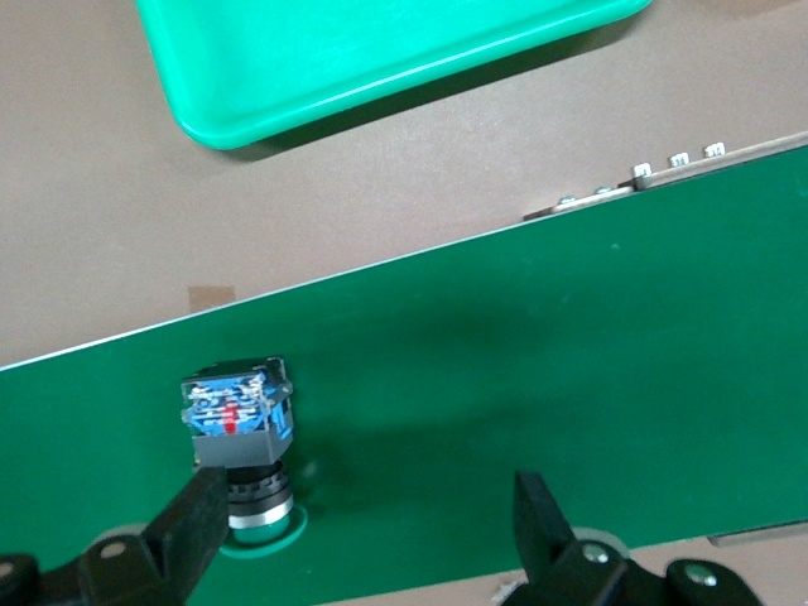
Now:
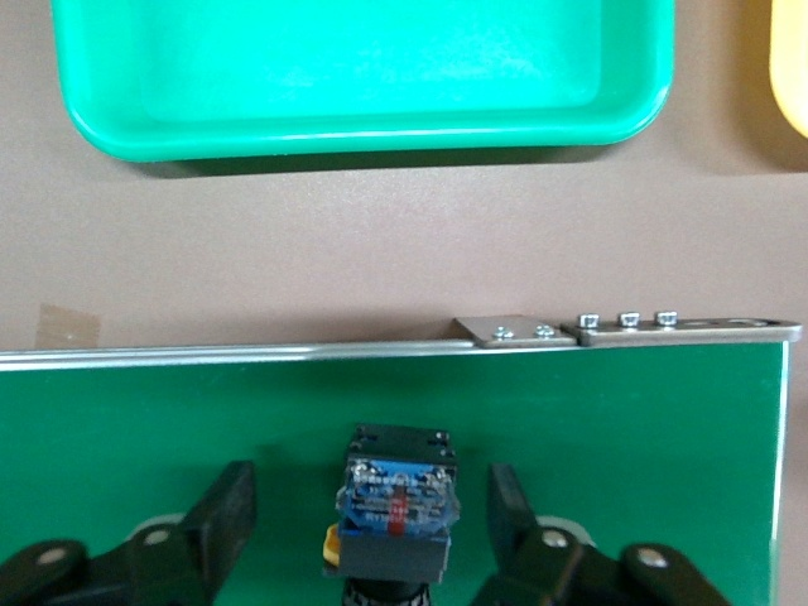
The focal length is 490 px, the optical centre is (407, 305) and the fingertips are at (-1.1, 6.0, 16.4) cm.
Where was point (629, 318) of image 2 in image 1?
[679, 160]
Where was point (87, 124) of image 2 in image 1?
[191, 126]
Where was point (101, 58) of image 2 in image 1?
[191, 73]
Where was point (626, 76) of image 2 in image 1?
out of view
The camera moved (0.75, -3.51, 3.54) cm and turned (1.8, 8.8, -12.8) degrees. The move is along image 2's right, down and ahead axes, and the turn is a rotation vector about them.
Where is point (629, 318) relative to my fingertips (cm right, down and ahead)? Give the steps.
In image 1: (679, 160)
Lens distortion: small
With the camera's turn undone = (679, 160) rotated by (-1.8, -8.8, 12.8) degrees = (608, 237)
Shift in y = 237 − 318 = -81 px
Pixels from centre = 237 − 305 = -68 px
Depth = (focal length × move down − pixels from centre × move ahead) ÷ shift = (490 × (-3.51) − (-68) × 3.54) ÷ (-81) = (-1719.9 − (-240.72)) ÷ (-81) = -1479.18 ÷ (-81) = 18.3 cm
Right of the camera = (x − centre x) × depth ÷ focal length = (629 − 407) × 18.3 ÷ 490 = 8.3 cm
Down from the camera = (y − centre y) × depth ÷ focal length = (318 − 305) × 18.3 ÷ 490 = 0.5 cm
From the fingertips = (right, down, depth) − fingertips = (8.3, 0.5, 18.3) − (-1.1, 6.0, 16.4) = (9.4, -5.5, 1.9) cm
Between the fingers? no
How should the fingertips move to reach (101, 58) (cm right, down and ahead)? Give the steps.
In image 1: (191, 73)
Lens distortion: small
With the camera's turn undone = (191, 73) rotated by (-1.8, -8.8, 12.8) degrees = (160, 22)
Shift in x = 160 − 101 = 59 px
Pixels from centre = 160 − 407 = -247 px
Depth = (focal length × move right − pixels from centre × move ahead) ÷ shift = (490 × 0.75 − (-247) × 3.54) ÷ 59 = (367.5 − (-874.38)) ÷ 59 = 1241.88 ÷ 59 = 21.0 cm
Right of the camera ≈ -13.3 cm
Down from the camera ≈ -10.7 cm
From the fingertips = (right, down, depth) − fingertips = (-13.3, -10.7, 21.0) − (-1.1, 6.0, 16.4) = (-12.2, -16.7, 4.6) cm
Between the fingers? no
